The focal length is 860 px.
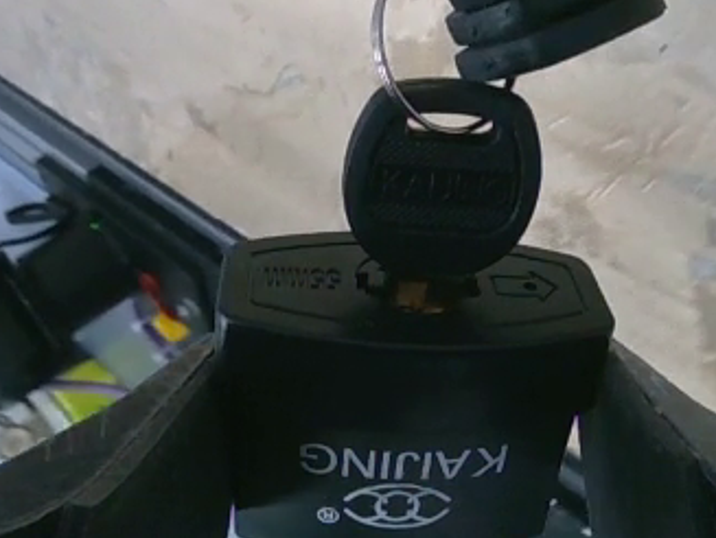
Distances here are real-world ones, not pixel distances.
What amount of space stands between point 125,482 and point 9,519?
0.01m

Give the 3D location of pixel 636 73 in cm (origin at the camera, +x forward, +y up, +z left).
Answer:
(20.6, 4.8, -6.8)

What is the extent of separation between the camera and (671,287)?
24.0 centimetres

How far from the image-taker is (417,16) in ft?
0.84

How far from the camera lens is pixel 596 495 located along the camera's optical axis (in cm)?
12.3

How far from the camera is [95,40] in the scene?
0.45 m

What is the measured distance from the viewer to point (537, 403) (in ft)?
0.41

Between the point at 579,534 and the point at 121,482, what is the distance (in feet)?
1.02

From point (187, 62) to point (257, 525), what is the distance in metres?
0.29

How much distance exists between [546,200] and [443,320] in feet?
0.49

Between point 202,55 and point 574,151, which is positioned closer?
point 574,151

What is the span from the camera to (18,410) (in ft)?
2.96

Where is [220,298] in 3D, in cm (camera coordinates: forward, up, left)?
(12.5, -0.4, 1.9)

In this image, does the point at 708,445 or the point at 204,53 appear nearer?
the point at 708,445

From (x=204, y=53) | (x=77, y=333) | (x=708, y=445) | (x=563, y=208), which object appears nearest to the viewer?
(x=708, y=445)

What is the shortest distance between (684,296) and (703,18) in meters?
0.09

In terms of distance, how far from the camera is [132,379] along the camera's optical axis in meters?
0.86

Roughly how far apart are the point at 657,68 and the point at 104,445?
0.16 meters

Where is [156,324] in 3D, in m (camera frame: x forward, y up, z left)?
(0.636, -0.040, 0.144)

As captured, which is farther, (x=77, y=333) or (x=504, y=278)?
(x=77, y=333)

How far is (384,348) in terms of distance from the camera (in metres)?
0.12

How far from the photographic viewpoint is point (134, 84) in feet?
1.48

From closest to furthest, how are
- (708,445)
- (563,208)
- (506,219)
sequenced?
(708,445), (506,219), (563,208)
